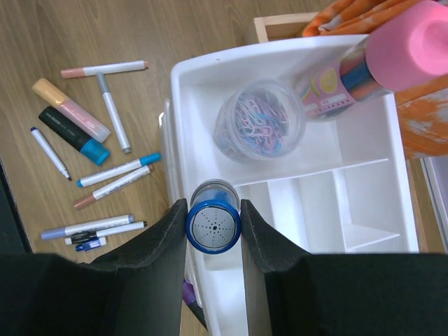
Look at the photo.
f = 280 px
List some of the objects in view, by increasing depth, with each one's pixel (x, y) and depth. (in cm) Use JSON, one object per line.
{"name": "pink capped bottle", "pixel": [409, 50], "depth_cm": 14.4}
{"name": "clear paper clip container", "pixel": [265, 119], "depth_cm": 21.1}
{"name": "white plastic organizer", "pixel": [344, 189], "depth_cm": 27.2}
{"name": "orange cloth", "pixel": [423, 110], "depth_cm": 27.5}
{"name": "orange capped highlighter", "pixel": [43, 87], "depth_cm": 37.4}
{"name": "white pen", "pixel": [38, 136], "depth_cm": 37.8}
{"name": "white marker", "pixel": [83, 237], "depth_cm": 38.6}
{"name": "white marker", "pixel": [101, 176], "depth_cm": 39.7}
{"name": "white marker", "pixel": [122, 220], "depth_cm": 40.1}
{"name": "white marker", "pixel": [120, 183], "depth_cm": 40.2}
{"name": "gray marker", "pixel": [117, 123], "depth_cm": 40.5}
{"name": "white marker", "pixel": [108, 68], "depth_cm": 40.5}
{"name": "wooden box", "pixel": [262, 29], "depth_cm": 42.2}

